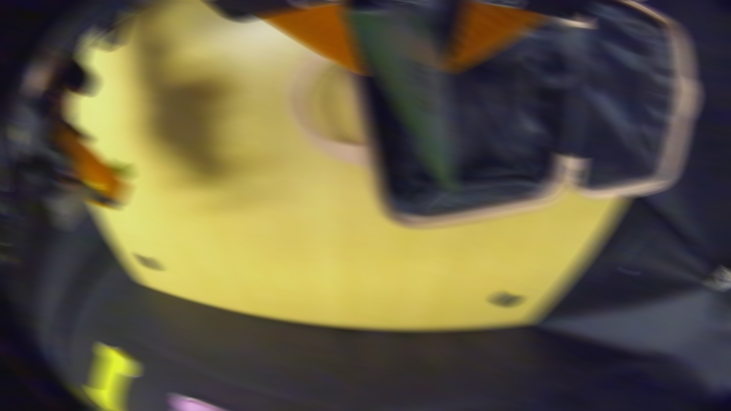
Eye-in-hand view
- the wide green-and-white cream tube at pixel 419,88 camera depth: 10 cm
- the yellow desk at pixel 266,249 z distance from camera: 46 cm
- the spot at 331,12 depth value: 8 cm
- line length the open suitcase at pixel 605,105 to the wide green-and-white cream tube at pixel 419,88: 28 cm
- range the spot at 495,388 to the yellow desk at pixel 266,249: 54 cm
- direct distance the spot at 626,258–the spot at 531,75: 62 cm
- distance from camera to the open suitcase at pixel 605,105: 20 cm
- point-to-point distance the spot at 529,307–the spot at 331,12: 73 cm
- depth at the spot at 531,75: 24 cm
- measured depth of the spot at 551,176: 27 cm
